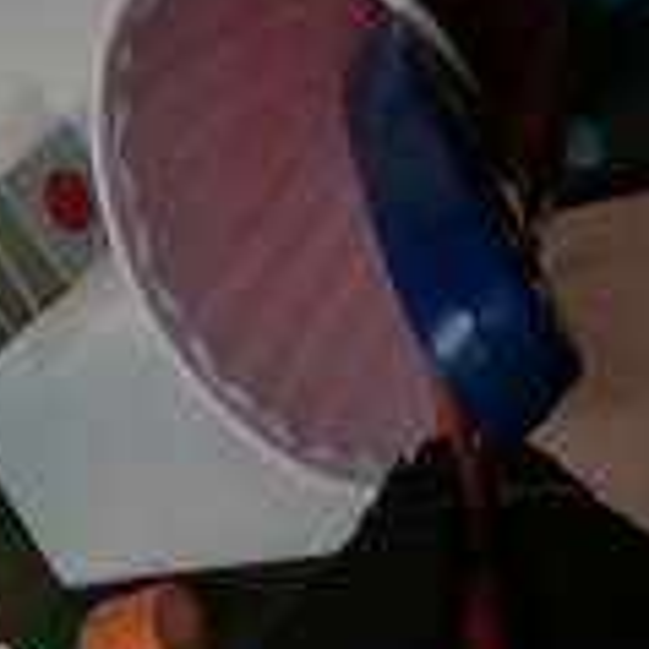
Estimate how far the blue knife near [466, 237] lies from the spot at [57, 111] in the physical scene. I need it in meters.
About 0.279 meters.

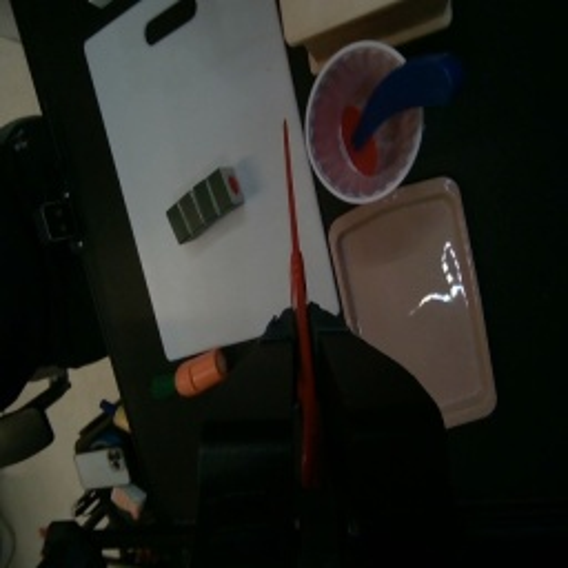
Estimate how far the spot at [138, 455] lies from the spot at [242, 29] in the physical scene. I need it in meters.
About 0.531 meters.

